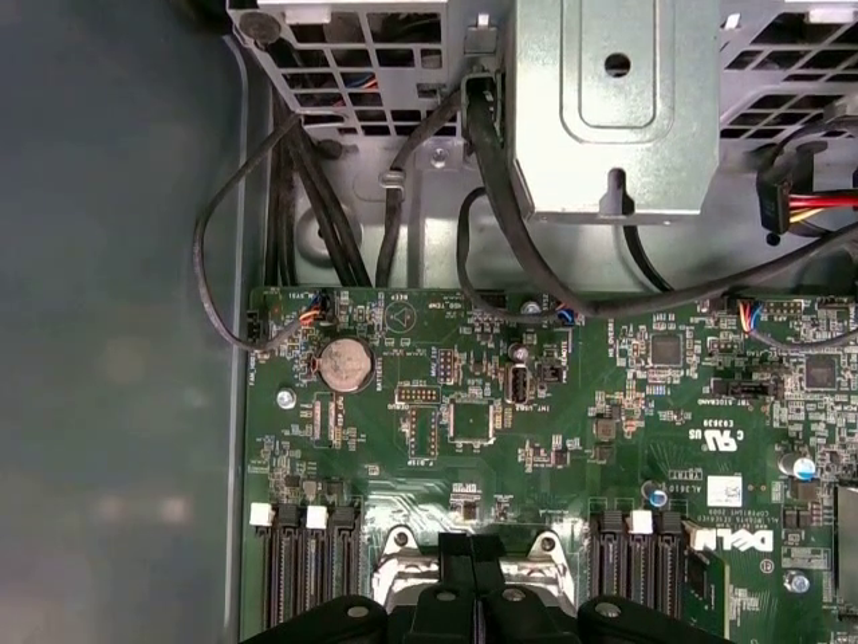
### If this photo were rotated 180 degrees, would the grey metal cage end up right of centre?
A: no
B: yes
A

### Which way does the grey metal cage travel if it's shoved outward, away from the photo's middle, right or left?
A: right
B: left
A

